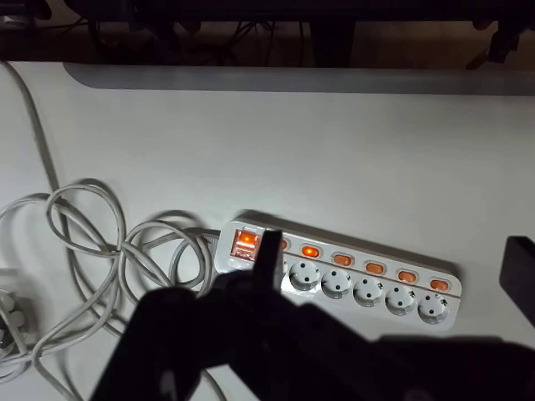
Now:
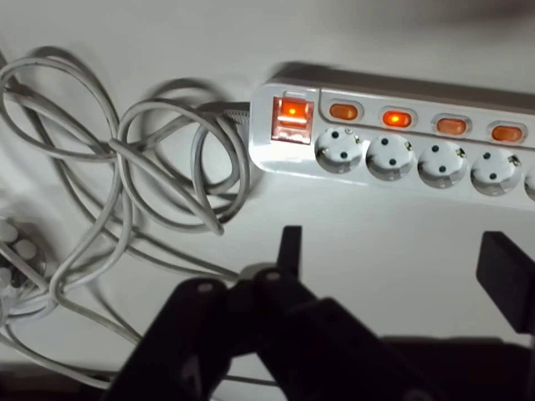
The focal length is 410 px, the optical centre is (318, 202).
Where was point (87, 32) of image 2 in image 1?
[122, 173]
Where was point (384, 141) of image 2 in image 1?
[302, 264]
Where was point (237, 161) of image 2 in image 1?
[204, 268]
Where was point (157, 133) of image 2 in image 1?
[152, 242]
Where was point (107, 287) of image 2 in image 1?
[71, 361]
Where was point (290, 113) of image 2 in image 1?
[245, 240]
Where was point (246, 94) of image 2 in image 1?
[218, 225]
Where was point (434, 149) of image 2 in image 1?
[333, 273]
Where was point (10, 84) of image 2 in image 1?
[57, 198]
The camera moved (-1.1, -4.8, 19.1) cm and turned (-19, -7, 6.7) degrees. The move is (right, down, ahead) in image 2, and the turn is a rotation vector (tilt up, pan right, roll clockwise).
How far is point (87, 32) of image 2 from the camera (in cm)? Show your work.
In image 1: (122, 173)
Lens distortion: small
With the camera's turn undone = (122, 173) rotated by (19, 7, -6.7) degrees = (159, 55)
Shift in x = 159 - 87 = 72 px
Pixels from centre = 159 - 318 = -159 px
Depth = (focal length · move right - pixels from centre · move ahead) / shift = (410 · (-1.1) - (-159) · 19.1) / 72 = (-451 - (-3036.9)) / 72 = 2585.9 / 72 = 35.9 cm
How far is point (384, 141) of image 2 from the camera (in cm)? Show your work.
In image 1: (302, 264)
Lens distortion: small
With the camera's turn undone = (302, 264) rotated by (19, 7, -6.7) degrees = (352, 125)
Shift in x = 352 - 384 = -32 px
Pixels from centre = 352 - 318 = 34 px
Depth = (focal length · move right - pixels from centre · move ahead) / shift = (410 · (-1.1) - 34 · 19.1) / (-32) = (-451 - 649.4) / (-32) = -1100.4 / (-32) = 34.4 cm
